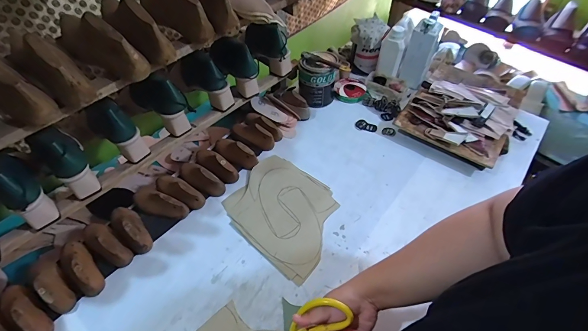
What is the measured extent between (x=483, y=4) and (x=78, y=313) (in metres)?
1.437

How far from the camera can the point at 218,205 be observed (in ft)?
2.407

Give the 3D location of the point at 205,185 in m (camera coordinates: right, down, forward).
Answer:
(-0.209, 0.047, 0.733)

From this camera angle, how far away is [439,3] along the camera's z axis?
1118 mm

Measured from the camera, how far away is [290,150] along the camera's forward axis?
0.829m

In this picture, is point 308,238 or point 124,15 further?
point 308,238

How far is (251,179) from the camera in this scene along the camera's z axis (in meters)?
0.772

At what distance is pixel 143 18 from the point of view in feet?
1.700

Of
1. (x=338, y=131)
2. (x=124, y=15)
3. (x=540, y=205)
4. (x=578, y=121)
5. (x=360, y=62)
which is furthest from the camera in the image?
(x=578, y=121)

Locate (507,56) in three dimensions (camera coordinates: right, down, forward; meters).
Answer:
(0.968, -0.493, 1.408)

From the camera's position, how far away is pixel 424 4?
1133 millimetres

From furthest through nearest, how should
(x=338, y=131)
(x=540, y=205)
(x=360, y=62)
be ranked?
1. (x=360, y=62)
2. (x=338, y=131)
3. (x=540, y=205)

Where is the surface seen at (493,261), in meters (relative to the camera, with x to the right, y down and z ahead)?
(0.250, 0.119, 0.389)

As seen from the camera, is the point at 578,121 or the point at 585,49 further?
the point at 578,121

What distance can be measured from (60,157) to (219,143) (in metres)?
0.354

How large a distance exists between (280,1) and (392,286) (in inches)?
25.70

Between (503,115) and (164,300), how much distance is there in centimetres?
94.1

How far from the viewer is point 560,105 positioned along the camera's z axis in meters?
1.142

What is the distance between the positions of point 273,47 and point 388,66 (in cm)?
38.2

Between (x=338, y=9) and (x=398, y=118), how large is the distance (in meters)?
0.907

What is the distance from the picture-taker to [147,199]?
0.690 m

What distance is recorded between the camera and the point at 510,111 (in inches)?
33.65
